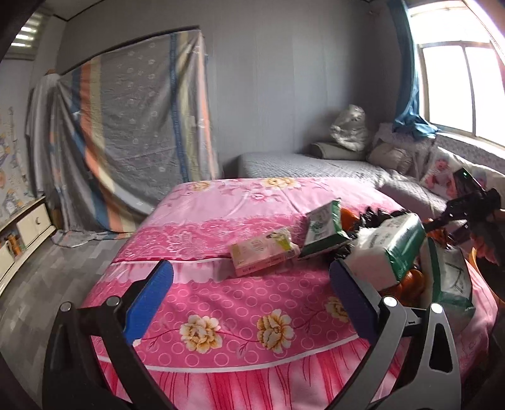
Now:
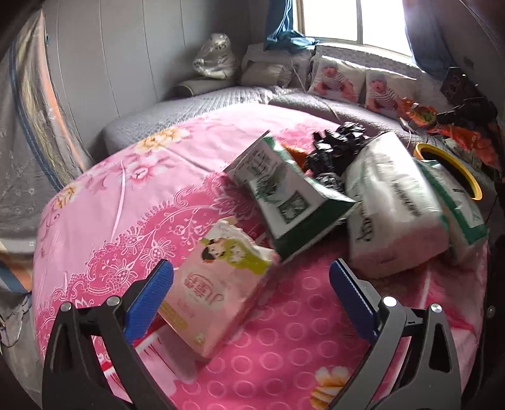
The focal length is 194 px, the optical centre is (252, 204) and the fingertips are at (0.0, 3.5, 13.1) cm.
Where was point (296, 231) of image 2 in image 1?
[314, 244]
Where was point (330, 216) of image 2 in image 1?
[334, 242]
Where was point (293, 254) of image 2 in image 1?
[307, 255]
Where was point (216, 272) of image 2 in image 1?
[267, 241]
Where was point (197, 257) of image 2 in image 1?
[264, 236]
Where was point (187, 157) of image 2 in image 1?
[290, 199]
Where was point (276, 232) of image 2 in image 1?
[306, 243]
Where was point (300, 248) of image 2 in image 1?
[313, 253]
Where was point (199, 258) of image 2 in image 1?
[264, 236]
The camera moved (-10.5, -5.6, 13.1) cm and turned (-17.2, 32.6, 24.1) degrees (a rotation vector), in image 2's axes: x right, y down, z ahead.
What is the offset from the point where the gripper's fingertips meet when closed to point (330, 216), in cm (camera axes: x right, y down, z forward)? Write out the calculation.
In image 1: (334, 242)
Lens distortion: small
With the camera's turn undone = (334, 242) rotated by (17.2, -32.6, -24.1) degrees = (217, 171)
Parallax in x = 217 - 330 = -113 px
Pixels from centre = 217 - 252 = -35 px
Depth = (focal length * move right - pixels from centre * move ahead) / parallax = (194 * (-10.5) - (-35) * 13.1) / (-113) = (-2037 - (-458.5)) / (-113) = -1578.5 / (-113) = 14.0 cm
Right of the camera ≈ 6.0 cm
Down from the camera ≈ 0.9 cm
From the fingertips = (right, down, depth) - fingertips = (6.0, 0.9, 14.0) - (0.0, 3.5, 13.1) = (6.0, -2.6, 0.9) cm
Between the fingers? no
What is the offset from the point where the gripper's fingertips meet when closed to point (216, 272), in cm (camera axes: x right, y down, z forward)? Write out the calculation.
In image 1: (267, 241)
Lens distortion: small
With the camera's turn undone = (267, 241) rotated by (17.2, -32.6, -24.1) degrees = (154, 198)
Parallax in y = 198 - 272 = -74 px
Pixels from centre = 198 - 204 = -6 px
Depth = (focal length * move down - pixels from centre * move ahead) / parallax = (194 * (-5.6) - (-6) * 13.1) / (-74) = (-1086.4 - (-78.6)) / (-74) = -1007.8 / (-74) = 13.6 cm
Right of the camera ≈ -2.6 cm
Down from the camera ≈ 5.0 cm
From the fingertips = (right, down, depth) - fingertips = (-2.6, 5.0, 13.6) - (0.0, 3.5, 13.1) = (-2.6, 1.5, 0.5) cm
Between the fingers? maybe
